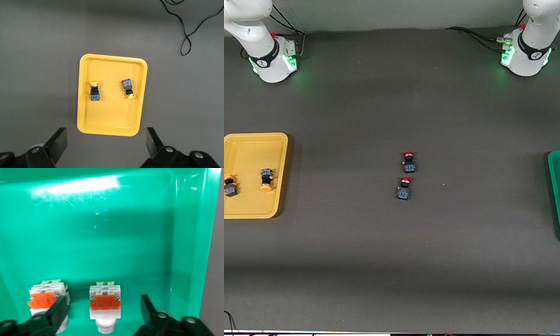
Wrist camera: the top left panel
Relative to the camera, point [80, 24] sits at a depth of 523 mm.
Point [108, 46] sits 540 mm from the camera.
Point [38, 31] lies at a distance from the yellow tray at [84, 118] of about 399 mm.
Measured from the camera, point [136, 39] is 536 mm away.
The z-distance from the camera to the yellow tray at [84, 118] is 588 mm.
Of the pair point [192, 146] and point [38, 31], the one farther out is point [192, 146].
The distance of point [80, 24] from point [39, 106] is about 387 mm.
